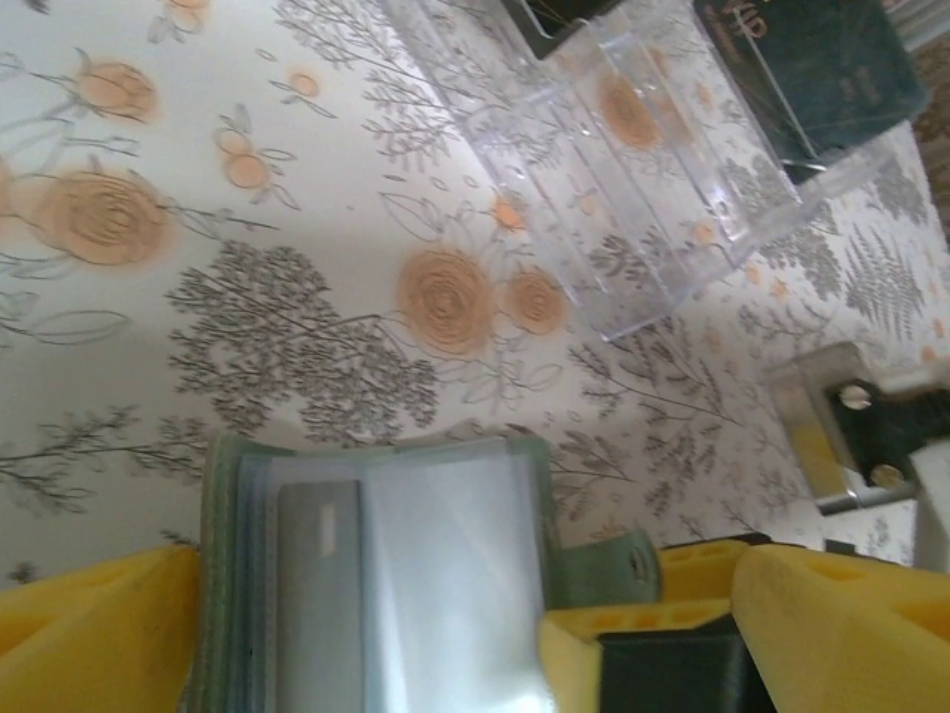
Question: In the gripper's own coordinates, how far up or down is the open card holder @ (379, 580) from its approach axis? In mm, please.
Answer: down by 55 mm

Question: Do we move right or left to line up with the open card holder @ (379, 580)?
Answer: left

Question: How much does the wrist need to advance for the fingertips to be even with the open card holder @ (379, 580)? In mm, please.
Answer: 49 mm

